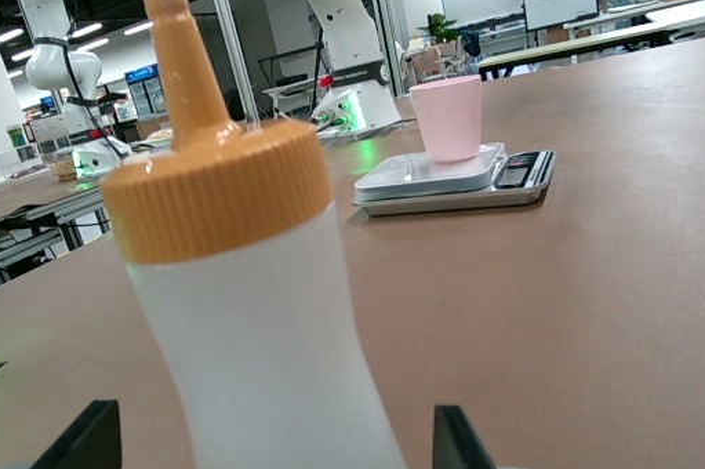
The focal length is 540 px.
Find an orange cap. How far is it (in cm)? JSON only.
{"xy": [232, 189], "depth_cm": 10.3}
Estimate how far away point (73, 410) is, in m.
0.34
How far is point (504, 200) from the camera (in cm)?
50.8
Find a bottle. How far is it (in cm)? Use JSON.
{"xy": [225, 221], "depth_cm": 10.4}
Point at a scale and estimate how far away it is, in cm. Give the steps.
Pixel: (410, 184)
Edges: (355, 185), (550, 171)
Size in pixels = √((550 - 355)² + (185 - 171)²) = 196 px
True size ≈ 19.7 cm
Distance = focal length · true size / size in pixels = 540 · 19.7 / 196 = 54.3 cm
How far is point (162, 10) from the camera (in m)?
0.12
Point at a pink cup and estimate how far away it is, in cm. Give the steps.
Pixel: (446, 104)
Edges: (444, 81), (460, 159)
Size in pixels = √((460 - 444)² + (159 - 81)²) = 80 px
True size ≈ 8.5 cm
Distance = focal length · true size / size in pixels = 540 · 8.5 / 80 = 57.4 cm
